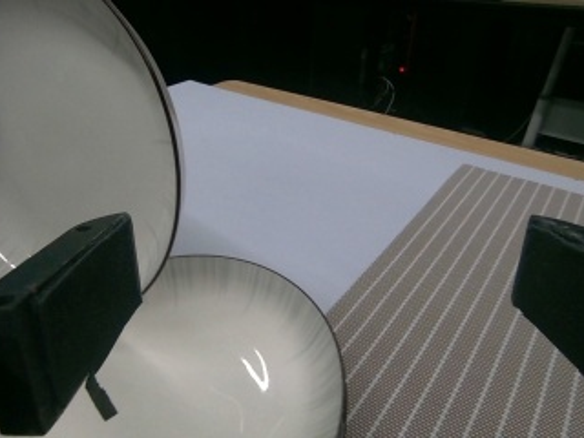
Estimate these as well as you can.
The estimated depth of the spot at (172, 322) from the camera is 0.25 m.
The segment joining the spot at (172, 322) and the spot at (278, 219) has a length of 0.14 m.
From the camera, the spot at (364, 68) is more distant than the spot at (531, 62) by 0.28 m.
